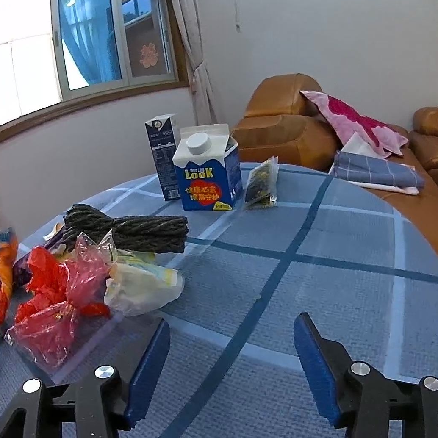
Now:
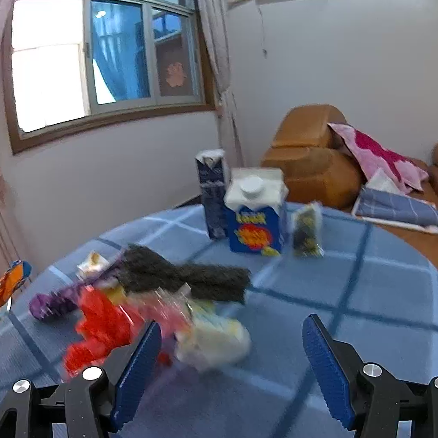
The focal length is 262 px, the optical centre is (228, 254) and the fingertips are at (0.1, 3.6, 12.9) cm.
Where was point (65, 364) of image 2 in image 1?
[15, 322]
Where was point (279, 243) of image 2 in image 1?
[231, 197]
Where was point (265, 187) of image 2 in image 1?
[211, 141]
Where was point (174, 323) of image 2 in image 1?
[102, 269]
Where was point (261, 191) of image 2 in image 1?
[206, 145]
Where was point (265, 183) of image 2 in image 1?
[211, 138]
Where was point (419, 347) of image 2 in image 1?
[379, 293]
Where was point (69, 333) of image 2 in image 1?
[23, 296]
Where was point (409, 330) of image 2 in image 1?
[367, 275]
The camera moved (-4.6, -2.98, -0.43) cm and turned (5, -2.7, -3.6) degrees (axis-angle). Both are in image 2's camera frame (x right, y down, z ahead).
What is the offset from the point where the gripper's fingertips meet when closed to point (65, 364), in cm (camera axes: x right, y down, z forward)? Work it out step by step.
In image 1: (15, 322)
Lens distortion: too large to triangulate
Estimated depth: about 17.7 cm
Right of the camera: about -13.9 cm
Down from the camera: about 9.4 cm
From the fingertips = (right, down, depth) - fingertips = (-13.9, 9.4, 17.7) - (0.1, 3.6, 12.9) = (-14.0, 5.8, 4.8) cm
Would closing now pinch that exact spot? no
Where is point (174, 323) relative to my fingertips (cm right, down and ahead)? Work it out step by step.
In image 1: (102, 269)
Lens distortion: too large to triangulate
Estimated depth: about 17.6 cm
Right of the camera: about -3.8 cm
Down from the camera: about 4.8 cm
From the fingertips = (right, down, depth) - fingertips = (-3.8, 4.8, 17.6) - (0.1, 3.6, 12.9) = (-3.9, 1.2, 4.7) cm
Would closing now pinch that exact spot? no
